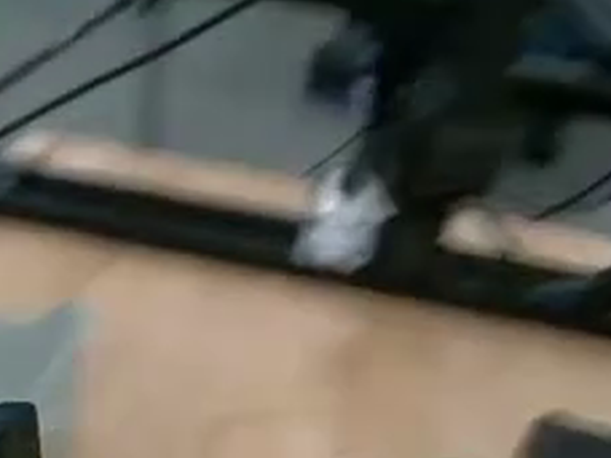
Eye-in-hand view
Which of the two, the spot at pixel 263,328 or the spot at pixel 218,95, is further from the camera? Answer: the spot at pixel 218,95
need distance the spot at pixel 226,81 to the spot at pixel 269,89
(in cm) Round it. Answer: 17 cm
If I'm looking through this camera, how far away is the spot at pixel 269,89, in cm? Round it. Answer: 340 cm
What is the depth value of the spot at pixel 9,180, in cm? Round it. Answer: 73 cm
